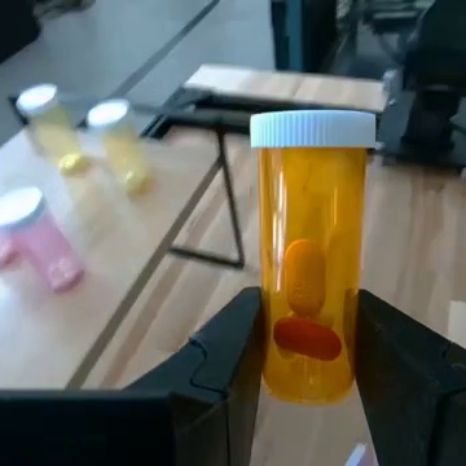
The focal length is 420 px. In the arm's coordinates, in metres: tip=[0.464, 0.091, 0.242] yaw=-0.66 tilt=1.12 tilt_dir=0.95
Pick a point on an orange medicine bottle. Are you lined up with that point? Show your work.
Orange medicine bottle: pixel (308, 253)
Spot straight below the gripper: (313, 309)
Error right in the image ~ 0.000 m
Error up in the image ~ -0.001 m
Image right, in the arm's axes = (cos(yaw), sin(yaw)) = (cos(-0.66), sin(-0.66)) = (0.790, -0.613)
Image up, in the arm's axes = (-sin(yaw), cos(yaw)) = (0.613, 0.790)
Move = error right * image right + error up * image up = 0.000 * (0.790, -0.613) + (-0.001) * (0.613, 0.790) = (-0.001, -0.001) m
New position = tip + move = (0.464, 0.091) + (-0.001, -0.001) = (0.463, 0.090) m
Distance to move = sqrt((-0.001)**2 + (-0.001)**2) = 0.001 m
Lined up (within 0.02 m)? 0.001 < 0.02, so yes
